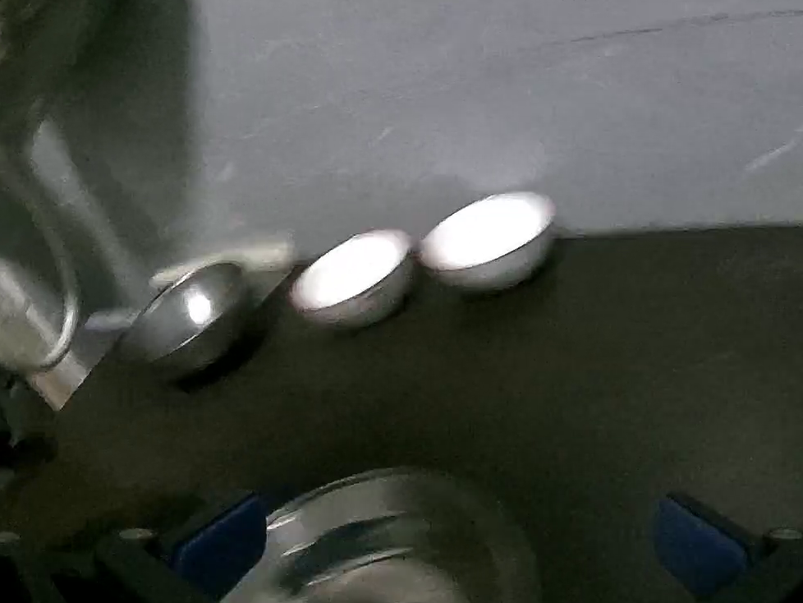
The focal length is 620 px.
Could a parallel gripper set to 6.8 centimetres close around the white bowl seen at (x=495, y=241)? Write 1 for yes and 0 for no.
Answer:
0
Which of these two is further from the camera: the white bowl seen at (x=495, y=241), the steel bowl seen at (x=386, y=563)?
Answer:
the white bowl
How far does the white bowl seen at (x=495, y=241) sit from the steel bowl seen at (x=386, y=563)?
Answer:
~22.7 centimetres
